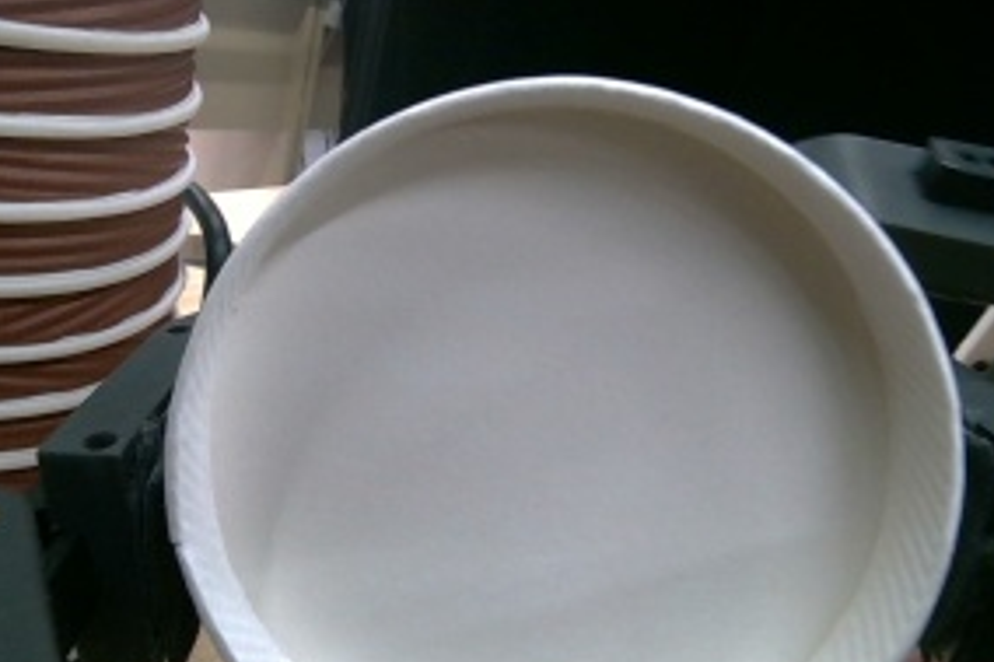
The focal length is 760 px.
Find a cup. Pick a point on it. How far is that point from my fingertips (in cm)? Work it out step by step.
Where the fingertips would meet: pixel (512, 357), depth: about 11.2 cm
Cup: pixel (561, 432), depth: about 8.6 cm
Ahead = object depth - fingertip depth = 8.6 - 11.2 = -2.6 cm
Right of the fingertips: about 0.3 cm
Down from the fingertips: about 0.8 cm
Distance = sqrt(ahead^2 + right^2 + down^2) = sqrt((-2.6)^2 + 0.3^2 + 0.8^2) = 2.7 cm
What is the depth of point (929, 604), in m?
0.07
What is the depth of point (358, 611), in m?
0.09
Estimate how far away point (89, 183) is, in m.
0.14
